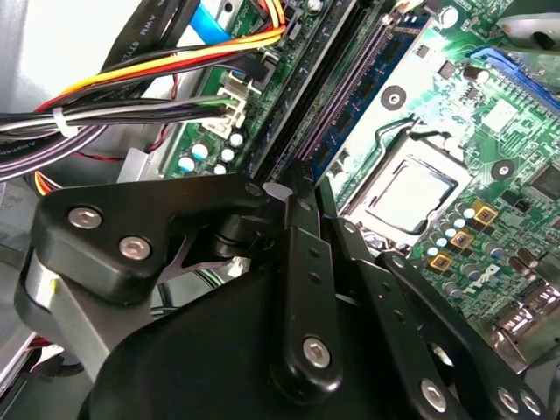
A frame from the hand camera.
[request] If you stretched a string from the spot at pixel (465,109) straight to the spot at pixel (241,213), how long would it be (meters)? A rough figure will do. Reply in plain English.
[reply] The direct distance between the spot at pixel (465,109) and the spot at pixel (241,213) works out to 0.13m.
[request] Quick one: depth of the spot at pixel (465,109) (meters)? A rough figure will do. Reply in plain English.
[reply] The spot at pixel (465,109) has a depth from the camera of 0.17m.
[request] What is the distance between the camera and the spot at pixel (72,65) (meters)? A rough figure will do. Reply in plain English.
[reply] The estimated depth of the spot at pixel (72,65) from the camera is 0.17m.
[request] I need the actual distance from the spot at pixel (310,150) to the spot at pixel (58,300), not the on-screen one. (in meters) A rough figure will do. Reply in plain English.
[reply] The spot at pixel (310,150) and the spot at pixel (58,300) sit about 0.12m from each other.
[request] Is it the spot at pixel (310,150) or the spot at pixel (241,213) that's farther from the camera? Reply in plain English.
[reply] Ranking the spot at pixel (310,150) and the spot at pixel (241,213) by depth, the farther comes out as the spot at pixel (310,150).
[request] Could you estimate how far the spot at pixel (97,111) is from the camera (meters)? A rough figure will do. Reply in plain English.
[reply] Seen from the camera, the spot at pixel (97,111) lies at a depth of 0.11m.
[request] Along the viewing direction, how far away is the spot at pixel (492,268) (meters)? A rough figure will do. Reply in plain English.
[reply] Along the camera's viewing axis, the spot at pixel (492,268) is 0.21m out.
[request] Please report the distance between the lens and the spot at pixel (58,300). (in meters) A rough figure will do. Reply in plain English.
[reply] The camera is separated from the spot at pixel (58,300) by 0.07m.
